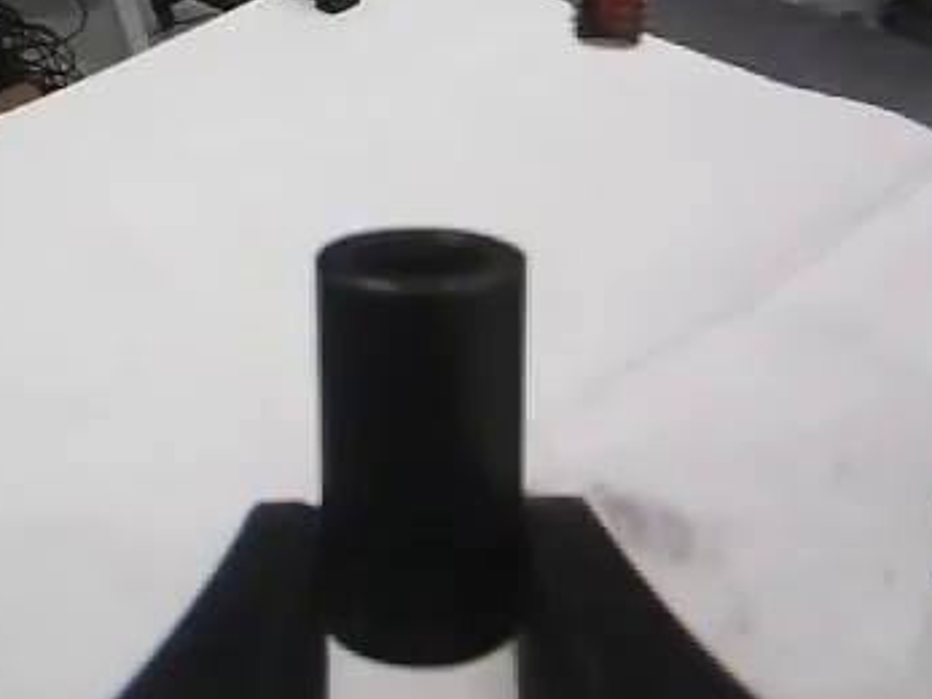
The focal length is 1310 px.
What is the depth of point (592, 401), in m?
0.48
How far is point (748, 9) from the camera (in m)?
0.70
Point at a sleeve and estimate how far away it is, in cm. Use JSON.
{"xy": [417, 412], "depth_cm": 10.8}
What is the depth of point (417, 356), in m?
0.11
